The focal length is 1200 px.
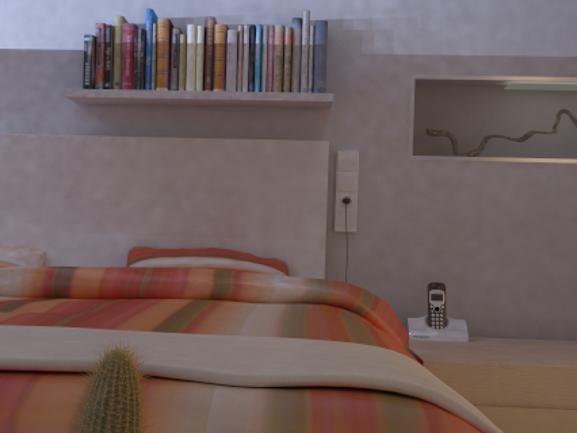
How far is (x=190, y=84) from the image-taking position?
4121 mm

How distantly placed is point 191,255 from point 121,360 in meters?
3.08

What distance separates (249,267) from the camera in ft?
13.0

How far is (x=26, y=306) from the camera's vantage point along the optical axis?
271cm

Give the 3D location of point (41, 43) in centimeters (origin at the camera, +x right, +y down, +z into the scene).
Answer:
(-90, -63, 432)

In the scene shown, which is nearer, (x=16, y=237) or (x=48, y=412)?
(x=48, y=412)

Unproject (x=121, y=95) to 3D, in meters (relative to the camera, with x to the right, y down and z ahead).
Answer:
(-0.57, -0.42, 4.09)

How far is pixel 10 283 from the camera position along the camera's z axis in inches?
125

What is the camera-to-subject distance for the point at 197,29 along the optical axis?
13.6 ft

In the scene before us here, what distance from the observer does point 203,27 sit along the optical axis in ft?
13.6

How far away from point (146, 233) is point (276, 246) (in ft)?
1.51

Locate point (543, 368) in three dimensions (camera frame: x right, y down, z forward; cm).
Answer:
(70, 42, 338)

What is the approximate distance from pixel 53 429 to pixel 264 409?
0.82ft

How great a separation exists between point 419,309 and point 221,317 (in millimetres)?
1888

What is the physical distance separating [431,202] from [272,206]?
0.57 meters

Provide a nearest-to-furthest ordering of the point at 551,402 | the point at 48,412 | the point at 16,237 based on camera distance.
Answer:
the point at 48,412 → the point at 551,402 → the point at 16,237

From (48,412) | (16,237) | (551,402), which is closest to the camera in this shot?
(48,412)

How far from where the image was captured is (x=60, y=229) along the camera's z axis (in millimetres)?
4212

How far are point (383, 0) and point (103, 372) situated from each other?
346 centimetres

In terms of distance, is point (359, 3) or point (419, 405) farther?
point (359, 3)

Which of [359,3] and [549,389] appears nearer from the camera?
[549,389]

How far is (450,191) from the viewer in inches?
170

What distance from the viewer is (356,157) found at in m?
4.30
